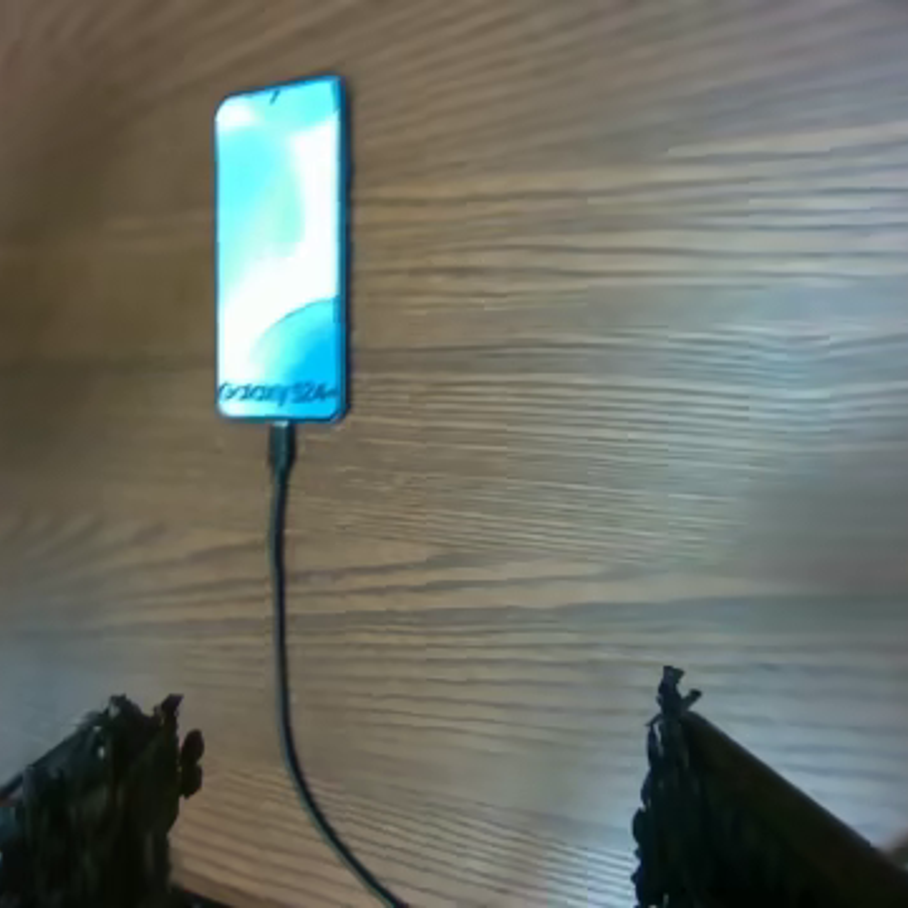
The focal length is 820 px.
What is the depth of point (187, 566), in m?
0.436
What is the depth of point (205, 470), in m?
0.427
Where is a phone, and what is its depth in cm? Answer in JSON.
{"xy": [283, 122], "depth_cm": 38.2}
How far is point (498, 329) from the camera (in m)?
0.349
